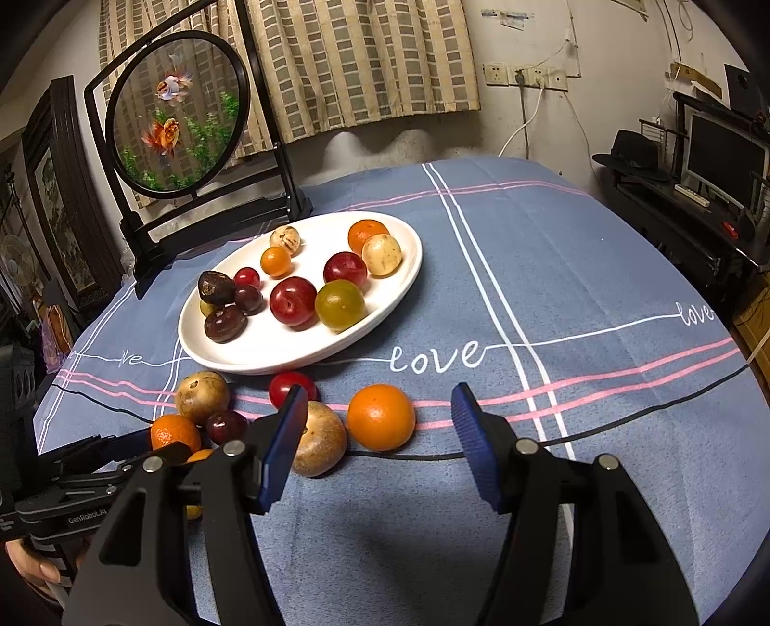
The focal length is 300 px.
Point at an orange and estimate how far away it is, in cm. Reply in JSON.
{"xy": [380, 413], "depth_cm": 14.6}
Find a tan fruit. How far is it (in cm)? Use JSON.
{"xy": [325, 440], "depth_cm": 14.6}
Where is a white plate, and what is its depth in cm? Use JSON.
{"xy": [268, 346], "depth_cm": 23.9}
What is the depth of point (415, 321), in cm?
22.9
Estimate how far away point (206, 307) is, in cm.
26.7
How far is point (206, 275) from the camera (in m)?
0.258
